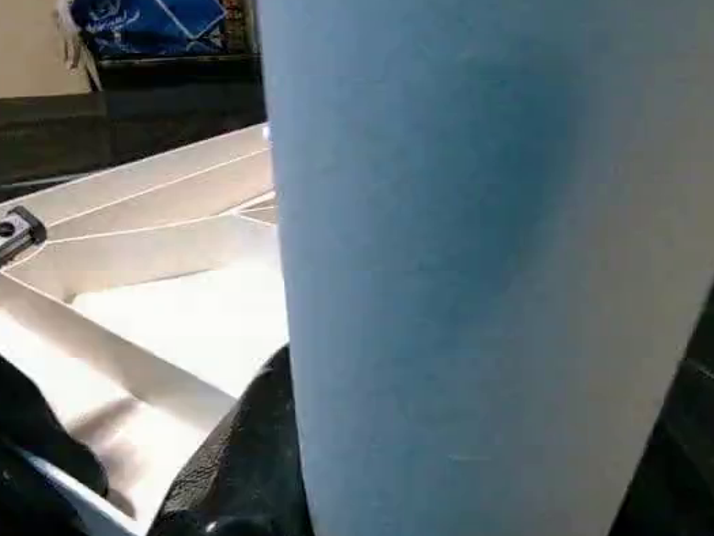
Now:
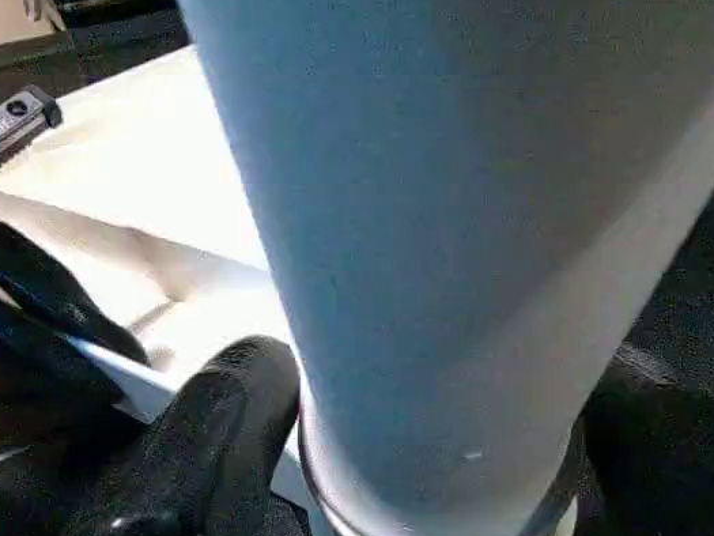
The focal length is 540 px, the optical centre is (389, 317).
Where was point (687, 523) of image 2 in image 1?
on the gripper
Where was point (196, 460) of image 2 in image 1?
on the gripper
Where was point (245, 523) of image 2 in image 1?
on the gripper
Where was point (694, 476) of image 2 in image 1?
on the gripper
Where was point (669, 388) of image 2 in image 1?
on the gripper
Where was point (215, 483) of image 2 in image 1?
on the gripper
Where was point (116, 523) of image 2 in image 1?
on the gripper
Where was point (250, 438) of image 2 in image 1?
on the gripper
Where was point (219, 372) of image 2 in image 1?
on the gripper
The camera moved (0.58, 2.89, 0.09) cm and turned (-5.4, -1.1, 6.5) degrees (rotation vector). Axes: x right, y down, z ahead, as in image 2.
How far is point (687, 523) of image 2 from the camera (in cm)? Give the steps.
Match in image 1: it moves with the camera, so can't triangulate
Estimated depth ≈ 6.8 cm
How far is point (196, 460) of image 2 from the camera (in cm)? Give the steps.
Match in image 1: it moves with the camera, so can't triangulate
Estimated depth ≈ 6.5 cm
